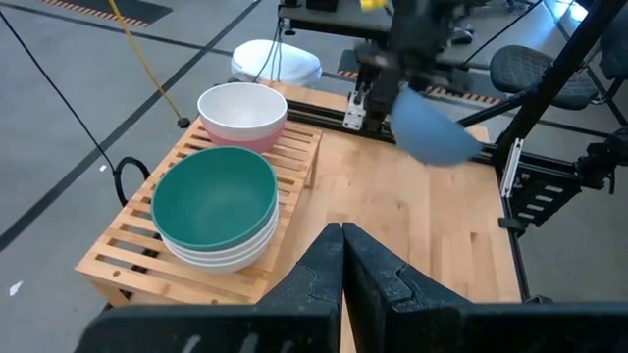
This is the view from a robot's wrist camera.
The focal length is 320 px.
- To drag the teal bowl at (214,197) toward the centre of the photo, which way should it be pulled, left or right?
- right
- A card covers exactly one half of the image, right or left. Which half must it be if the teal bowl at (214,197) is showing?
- right
